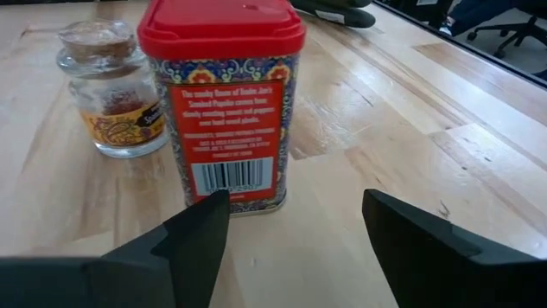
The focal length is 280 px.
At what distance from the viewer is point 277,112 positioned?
92mm

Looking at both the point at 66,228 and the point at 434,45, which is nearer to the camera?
the point at 66,228

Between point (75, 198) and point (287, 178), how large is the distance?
0.331ft

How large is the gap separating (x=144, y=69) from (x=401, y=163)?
0.142 m

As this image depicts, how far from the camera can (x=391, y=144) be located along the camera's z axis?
16.8cm

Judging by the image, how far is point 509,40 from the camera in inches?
92.52

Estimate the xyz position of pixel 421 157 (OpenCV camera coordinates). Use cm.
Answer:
(8.6, 0.2, 16.1)

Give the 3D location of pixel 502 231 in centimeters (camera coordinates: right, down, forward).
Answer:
(10.5, 3.5, 12.6)

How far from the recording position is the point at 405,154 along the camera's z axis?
163 millimetres

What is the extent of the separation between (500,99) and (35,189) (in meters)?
0.304

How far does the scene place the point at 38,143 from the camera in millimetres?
156

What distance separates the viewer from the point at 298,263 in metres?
0.112

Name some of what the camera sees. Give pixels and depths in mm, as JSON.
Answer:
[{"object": "orange label", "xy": [124, 128], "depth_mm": 138}]

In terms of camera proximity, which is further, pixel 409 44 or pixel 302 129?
pixel 409 44

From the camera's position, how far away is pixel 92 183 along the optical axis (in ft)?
0.448

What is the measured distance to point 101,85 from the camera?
0.405ft

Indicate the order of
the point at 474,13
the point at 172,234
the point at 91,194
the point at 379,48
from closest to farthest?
the point at 172,234 → the point at 91,194 → the point at 379,48 → the point at 474,13

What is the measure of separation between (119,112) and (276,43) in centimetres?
9.3
